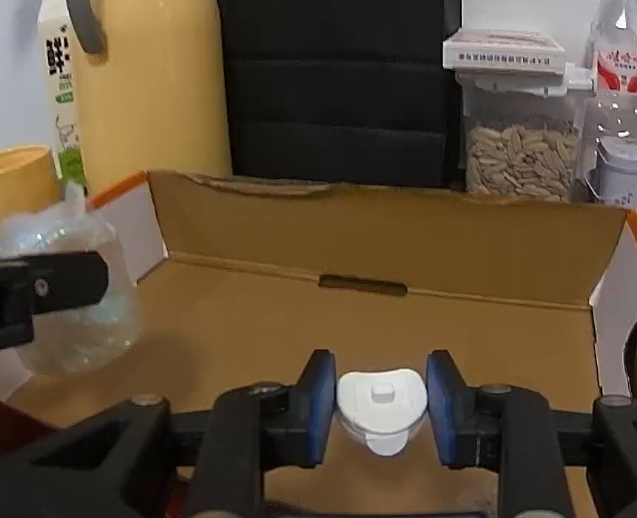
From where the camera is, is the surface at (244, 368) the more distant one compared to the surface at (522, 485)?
Yes.

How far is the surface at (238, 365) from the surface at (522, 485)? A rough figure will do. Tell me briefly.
Just about 237 mm.

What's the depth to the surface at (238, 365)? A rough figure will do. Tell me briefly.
Estimated at 289 mm.

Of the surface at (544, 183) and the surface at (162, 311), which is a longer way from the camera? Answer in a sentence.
It's the surface at (544, 183).

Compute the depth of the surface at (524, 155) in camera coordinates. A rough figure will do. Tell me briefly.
Close to 433 mm.

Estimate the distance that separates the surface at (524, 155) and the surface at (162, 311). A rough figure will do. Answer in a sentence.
It's about 311 mm.

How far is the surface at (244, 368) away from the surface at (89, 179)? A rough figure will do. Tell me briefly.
Somewhere around 267 mm.

